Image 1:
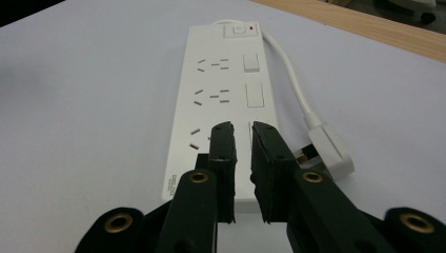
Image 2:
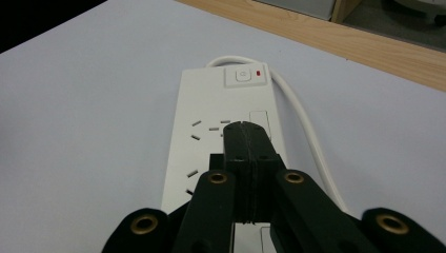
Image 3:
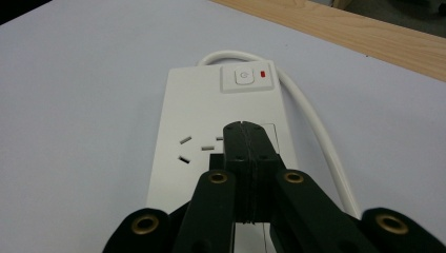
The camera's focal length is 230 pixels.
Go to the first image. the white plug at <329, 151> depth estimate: 0.154 m
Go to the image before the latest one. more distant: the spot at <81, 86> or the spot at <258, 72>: the spot at <81, 86>
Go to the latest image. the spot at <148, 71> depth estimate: 0.225 m
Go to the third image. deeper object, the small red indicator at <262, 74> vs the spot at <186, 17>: the spot at <186, 17>
